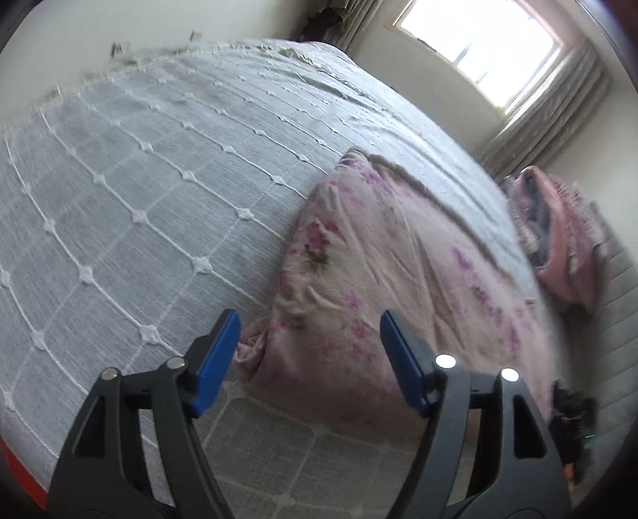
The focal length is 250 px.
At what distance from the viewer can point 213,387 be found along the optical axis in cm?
7.3

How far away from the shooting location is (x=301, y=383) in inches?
4.71

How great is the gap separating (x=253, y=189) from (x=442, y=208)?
25.7 centimetres

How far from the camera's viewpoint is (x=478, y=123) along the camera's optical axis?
1.770 m

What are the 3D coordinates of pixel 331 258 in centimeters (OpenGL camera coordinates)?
(1.4, -0.4, -15.9)

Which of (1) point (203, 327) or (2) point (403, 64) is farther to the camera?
(2) point (403, 64)

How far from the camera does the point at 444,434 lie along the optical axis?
4.3 centimetres

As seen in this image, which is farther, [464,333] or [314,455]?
[464,333]

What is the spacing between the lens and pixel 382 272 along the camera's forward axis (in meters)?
0.167

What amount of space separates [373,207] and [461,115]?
2.524m

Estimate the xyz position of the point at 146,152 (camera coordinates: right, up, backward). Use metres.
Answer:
(-0.178, 0.109, -0.207)

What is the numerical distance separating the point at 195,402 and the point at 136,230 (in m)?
0.178

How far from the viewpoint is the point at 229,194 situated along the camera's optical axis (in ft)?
0.786

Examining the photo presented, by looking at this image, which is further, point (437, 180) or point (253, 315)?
point (437, 180)

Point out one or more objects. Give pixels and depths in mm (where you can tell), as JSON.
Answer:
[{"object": "bright window", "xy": [477, 43]}, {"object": "pink floral garment", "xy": [379, 259], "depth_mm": 173}, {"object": "grey quilted bedspread", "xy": [140, 179], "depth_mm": 194}]

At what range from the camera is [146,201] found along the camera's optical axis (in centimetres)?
19.1

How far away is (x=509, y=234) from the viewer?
0.784 meters

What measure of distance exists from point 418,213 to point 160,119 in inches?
13.26
